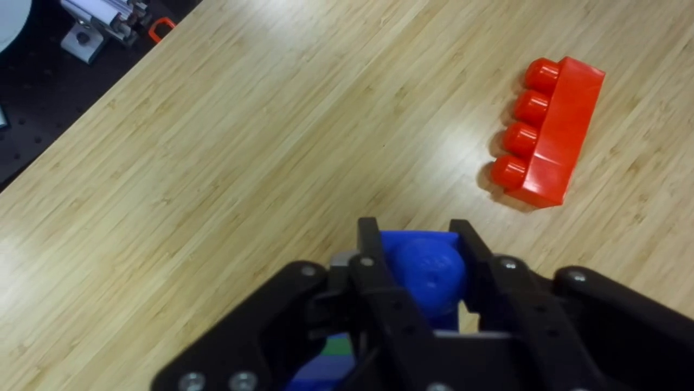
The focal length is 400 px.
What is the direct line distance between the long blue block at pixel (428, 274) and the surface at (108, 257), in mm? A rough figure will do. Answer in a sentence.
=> The real-world distance between the long blue block at pixel (428, 274) and the surface at (108, 257) is approximately 296 millimeters.
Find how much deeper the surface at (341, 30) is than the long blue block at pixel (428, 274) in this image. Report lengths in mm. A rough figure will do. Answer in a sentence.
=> How much farther the surface at (341, 30) is than the long blue block at pixel (428, 274) from the camera: 229 millimeters.
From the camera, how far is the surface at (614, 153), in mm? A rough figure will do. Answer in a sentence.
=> From where the picture was taken, the surface at (614, 153) is about 368 millimeters away.
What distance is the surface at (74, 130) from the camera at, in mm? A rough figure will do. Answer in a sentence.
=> The surface at (74, 130) sits 338 millimeters from the camera.
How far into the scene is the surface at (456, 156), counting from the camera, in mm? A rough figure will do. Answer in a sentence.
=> In this image, the depth of the surface at (456, 156) is roughly 359 millimeters.
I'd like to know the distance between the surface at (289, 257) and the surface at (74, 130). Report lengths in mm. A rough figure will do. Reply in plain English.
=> Straight-line distance, the surface at (289, 257) to the surface at (74, 130): 212 millimeters.
